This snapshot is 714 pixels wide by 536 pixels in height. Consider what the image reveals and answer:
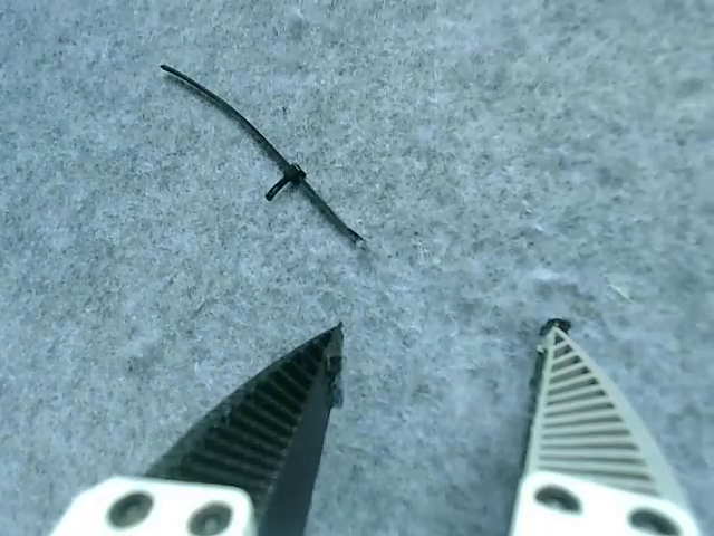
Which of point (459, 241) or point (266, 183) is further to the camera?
point (266, 183)

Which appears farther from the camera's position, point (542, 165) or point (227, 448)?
point (542, 165)

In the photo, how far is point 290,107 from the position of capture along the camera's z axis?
163mm

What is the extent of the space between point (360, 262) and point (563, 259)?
5.3 centimetres

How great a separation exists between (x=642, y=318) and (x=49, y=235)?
201mm

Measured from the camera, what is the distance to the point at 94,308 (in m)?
0.178

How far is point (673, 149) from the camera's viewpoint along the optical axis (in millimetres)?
119

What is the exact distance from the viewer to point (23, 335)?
0.188 m

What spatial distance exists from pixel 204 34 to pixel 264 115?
0.045m

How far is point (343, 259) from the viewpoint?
14.6 centimetres

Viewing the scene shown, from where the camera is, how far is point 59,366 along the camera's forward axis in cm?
17.8

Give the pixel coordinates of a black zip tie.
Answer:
(293, 174)

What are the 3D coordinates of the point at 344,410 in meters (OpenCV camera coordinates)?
(-0.003, 0.039, 0.138)

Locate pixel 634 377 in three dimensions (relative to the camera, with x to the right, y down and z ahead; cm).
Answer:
(6.3, 2.5, 11.4)

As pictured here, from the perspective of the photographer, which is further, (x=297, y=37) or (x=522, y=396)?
(x=297, y=37)

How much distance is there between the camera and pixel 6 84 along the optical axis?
0.224 m

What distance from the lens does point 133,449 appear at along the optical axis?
0.527 feet

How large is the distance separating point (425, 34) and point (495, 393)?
10.4 centimetres
